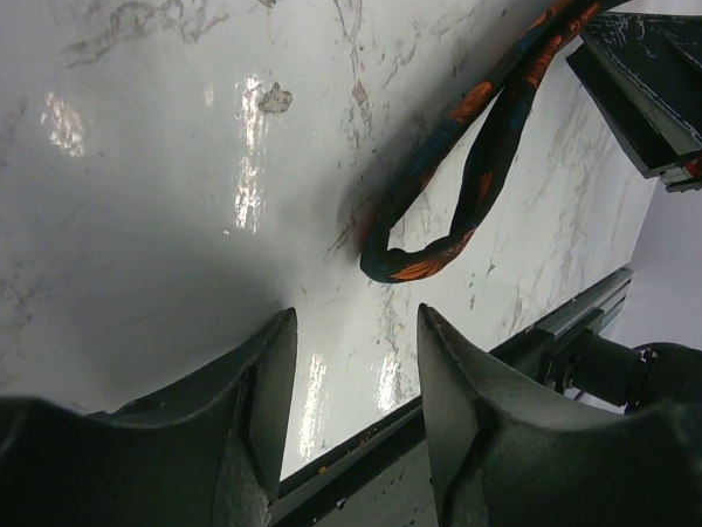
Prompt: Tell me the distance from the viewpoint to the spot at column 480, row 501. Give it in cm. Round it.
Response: 7 centimetres

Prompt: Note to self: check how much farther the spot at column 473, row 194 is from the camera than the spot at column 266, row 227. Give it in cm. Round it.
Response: 5 centimetres

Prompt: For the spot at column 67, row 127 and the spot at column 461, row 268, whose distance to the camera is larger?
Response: the spot at column 461, row 268

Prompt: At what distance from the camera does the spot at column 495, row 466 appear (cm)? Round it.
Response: 6 centimetres

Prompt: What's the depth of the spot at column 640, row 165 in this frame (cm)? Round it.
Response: 26 centimetres

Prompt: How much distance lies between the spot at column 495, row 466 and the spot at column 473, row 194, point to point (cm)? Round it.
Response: 13 centimetres

